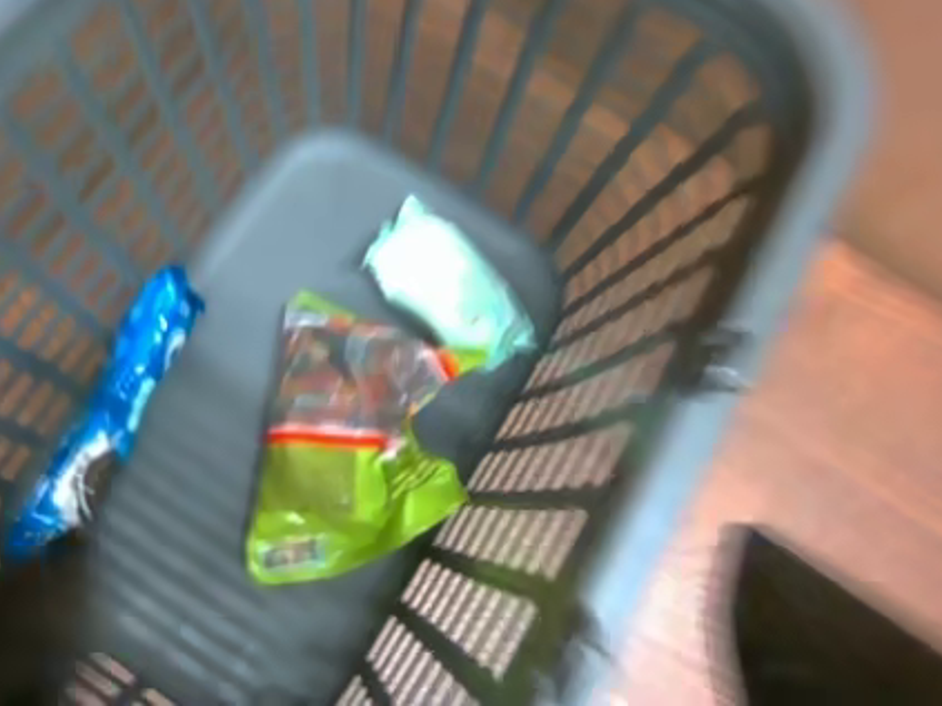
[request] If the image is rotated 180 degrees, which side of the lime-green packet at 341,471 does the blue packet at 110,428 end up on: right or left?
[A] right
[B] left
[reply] [A]
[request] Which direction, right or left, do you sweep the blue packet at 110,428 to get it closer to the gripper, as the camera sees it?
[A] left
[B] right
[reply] [B]
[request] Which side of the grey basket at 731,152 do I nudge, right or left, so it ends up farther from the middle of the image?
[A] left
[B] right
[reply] [A]
